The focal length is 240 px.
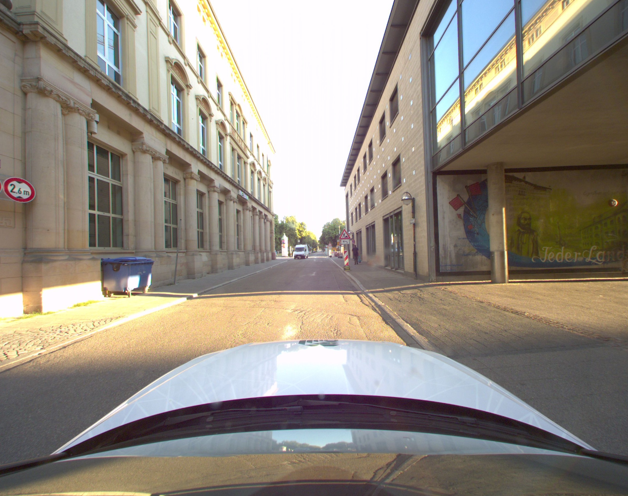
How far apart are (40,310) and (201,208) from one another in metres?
11.1

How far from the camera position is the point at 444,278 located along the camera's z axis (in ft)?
30.2

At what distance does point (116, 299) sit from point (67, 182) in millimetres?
3720

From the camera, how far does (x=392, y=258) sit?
617 inches

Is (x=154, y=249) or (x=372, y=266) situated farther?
(x=372, y=266)

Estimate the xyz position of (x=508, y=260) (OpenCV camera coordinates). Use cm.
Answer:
(738, 47, 918)

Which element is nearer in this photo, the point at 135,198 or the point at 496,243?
the point at 496,243

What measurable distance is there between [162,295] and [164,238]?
3.51m

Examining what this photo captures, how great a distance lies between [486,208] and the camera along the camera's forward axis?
9.21 m

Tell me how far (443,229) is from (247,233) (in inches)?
749

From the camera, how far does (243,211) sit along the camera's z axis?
79.6ft

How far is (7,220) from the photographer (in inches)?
232

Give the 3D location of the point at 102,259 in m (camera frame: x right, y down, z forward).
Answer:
(-7.15, 0.38, 8.21)

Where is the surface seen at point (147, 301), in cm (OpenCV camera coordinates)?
(-543, 171, 788)

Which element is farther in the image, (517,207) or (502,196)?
(517,207)

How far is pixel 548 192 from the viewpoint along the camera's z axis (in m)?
9.17

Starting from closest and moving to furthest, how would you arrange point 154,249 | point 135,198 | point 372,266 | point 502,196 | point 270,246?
point 502,196 → point 135,198 → point 154,249 → point 372,266 → point 270,246

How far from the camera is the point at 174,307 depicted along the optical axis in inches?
288

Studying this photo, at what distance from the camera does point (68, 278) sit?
22.2ft

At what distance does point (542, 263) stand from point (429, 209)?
4696mm

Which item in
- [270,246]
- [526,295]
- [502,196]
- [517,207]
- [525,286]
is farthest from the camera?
[270,246]

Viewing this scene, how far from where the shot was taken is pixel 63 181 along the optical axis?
6.86m

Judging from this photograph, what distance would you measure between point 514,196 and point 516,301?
5.44m
